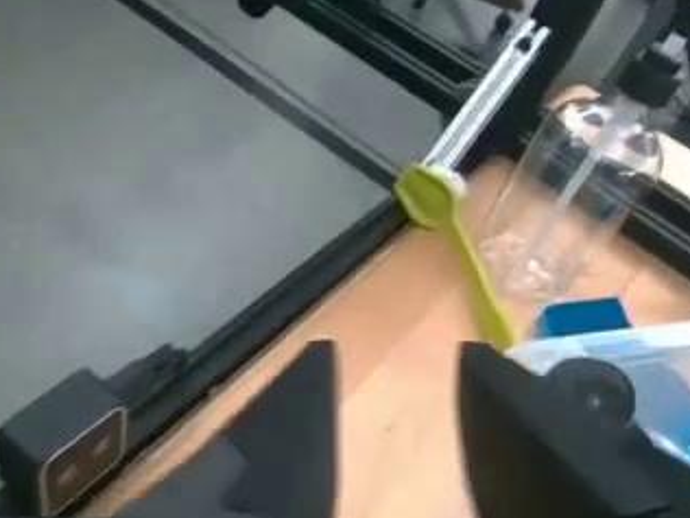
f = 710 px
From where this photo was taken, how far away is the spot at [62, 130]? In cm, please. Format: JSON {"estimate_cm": 172.4}
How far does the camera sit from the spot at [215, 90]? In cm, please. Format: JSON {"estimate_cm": 201.0}
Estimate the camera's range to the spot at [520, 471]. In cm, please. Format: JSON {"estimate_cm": 7.6}
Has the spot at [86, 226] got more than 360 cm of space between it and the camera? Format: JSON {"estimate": false}
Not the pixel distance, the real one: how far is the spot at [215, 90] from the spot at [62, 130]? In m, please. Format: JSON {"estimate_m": 0.465}
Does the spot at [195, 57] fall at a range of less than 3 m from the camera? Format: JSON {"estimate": true}
